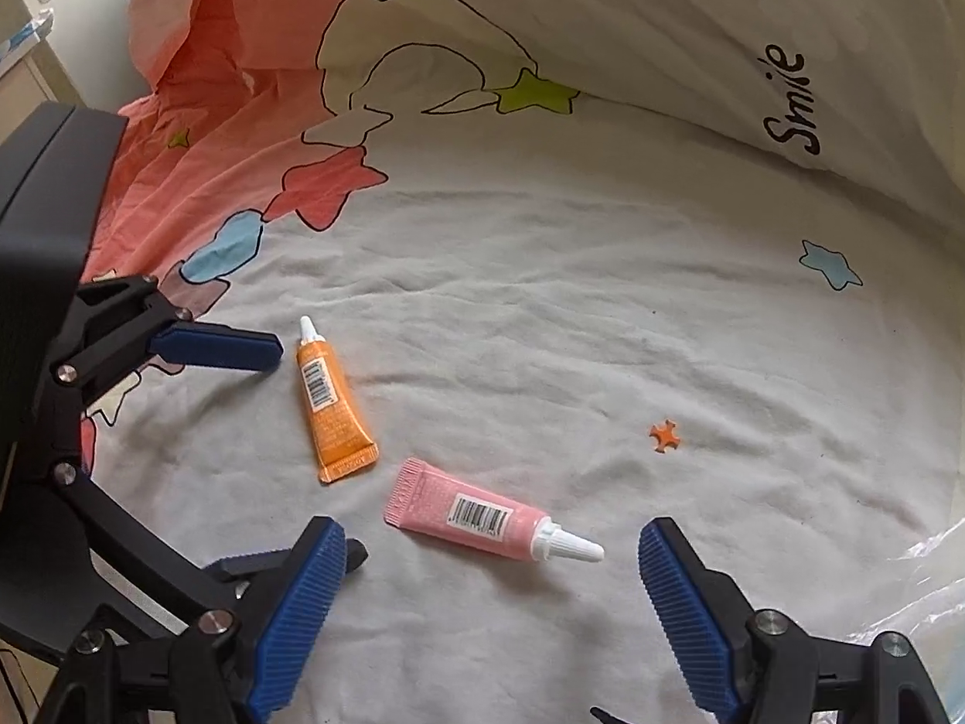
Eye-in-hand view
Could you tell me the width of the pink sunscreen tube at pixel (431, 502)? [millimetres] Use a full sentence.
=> The width across the pink sunscreen tube at pixel (431, 502) works out to 18mm.
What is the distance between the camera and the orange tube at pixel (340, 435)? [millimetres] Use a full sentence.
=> From the lens, the orange tube at pixel (340, 435) is about 169mm away.
